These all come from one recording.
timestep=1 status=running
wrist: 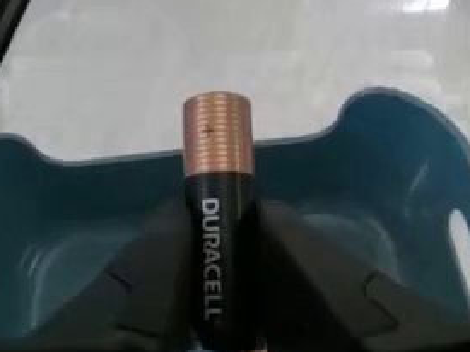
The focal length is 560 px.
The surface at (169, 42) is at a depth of 10.5 in.
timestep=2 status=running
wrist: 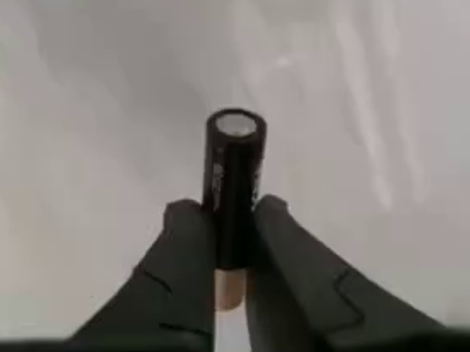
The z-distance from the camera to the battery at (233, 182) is 3.6 in.
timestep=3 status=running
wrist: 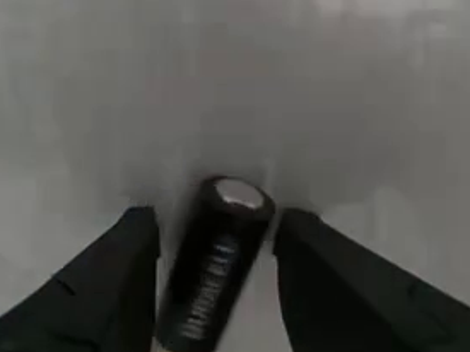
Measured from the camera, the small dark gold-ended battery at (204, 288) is 3.8 in away.
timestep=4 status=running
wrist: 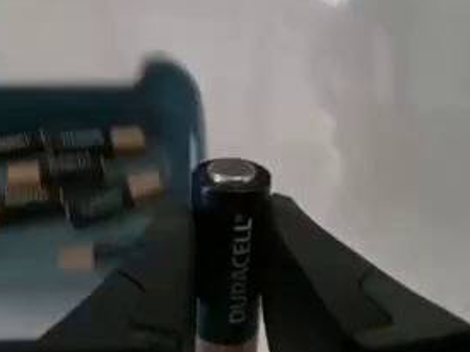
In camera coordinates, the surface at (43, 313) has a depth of 10.0 in.
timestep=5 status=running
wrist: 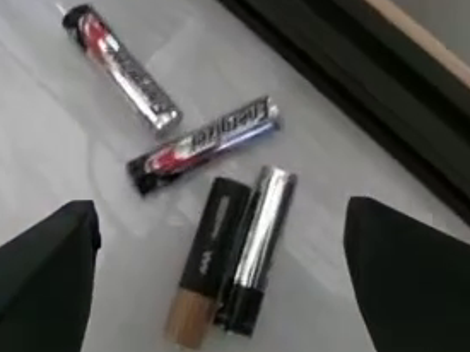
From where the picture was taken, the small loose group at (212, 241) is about 5.8 in away.
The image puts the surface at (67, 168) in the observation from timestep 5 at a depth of 6.0 in.
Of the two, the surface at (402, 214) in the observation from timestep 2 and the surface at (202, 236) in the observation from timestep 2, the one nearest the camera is the surface at (202, 236) in the observation from timestep 2.
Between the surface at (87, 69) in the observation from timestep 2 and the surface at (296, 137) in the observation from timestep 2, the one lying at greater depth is the surface at (296, 137) in the observation from timestep 2.
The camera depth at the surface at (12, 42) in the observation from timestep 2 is 4.2 in.
